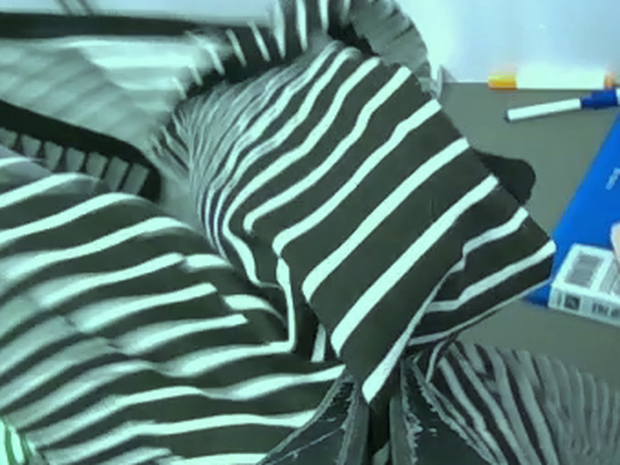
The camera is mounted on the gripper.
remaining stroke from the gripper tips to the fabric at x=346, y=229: 0.020 m.
